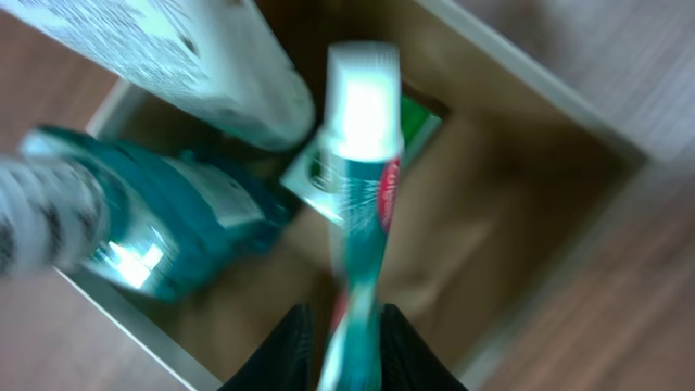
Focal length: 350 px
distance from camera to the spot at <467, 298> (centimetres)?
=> 23.3
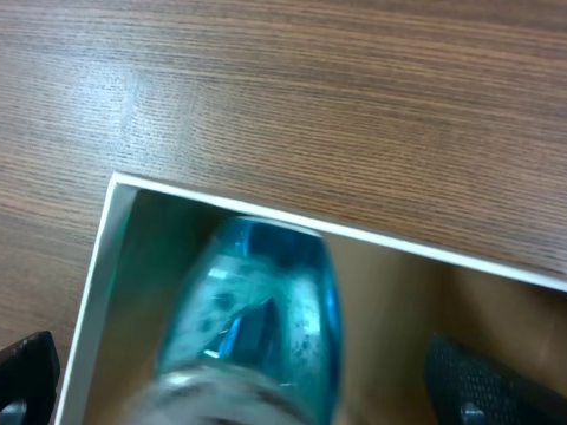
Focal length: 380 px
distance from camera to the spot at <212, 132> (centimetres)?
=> 20.7
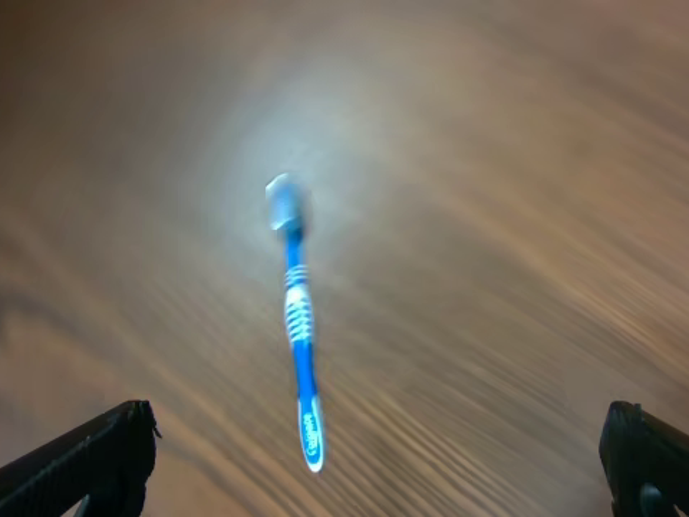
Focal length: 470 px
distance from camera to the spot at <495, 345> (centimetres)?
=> 29.7
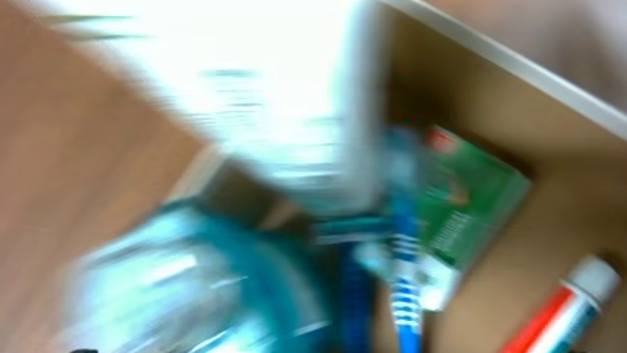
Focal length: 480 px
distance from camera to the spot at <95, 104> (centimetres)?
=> 34.7
